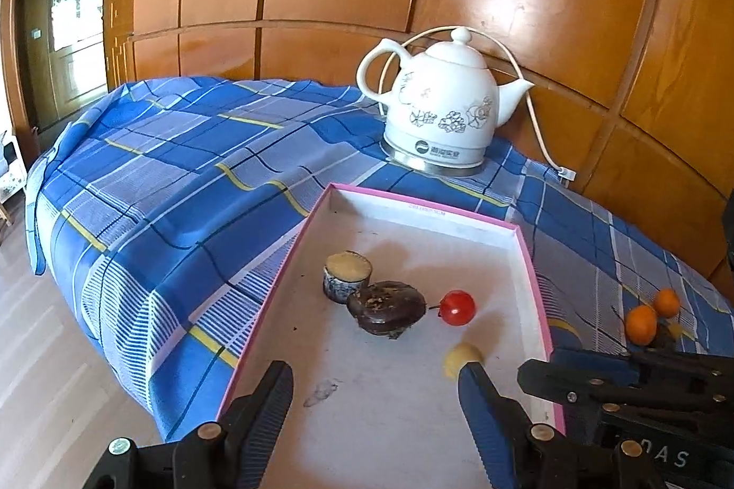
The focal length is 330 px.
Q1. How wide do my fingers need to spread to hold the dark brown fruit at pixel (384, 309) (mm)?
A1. 43 mm

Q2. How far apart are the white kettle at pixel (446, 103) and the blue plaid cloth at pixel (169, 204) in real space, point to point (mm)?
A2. 326 mm

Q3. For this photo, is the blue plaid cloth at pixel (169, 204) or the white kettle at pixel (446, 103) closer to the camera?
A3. The blue plaid cloth

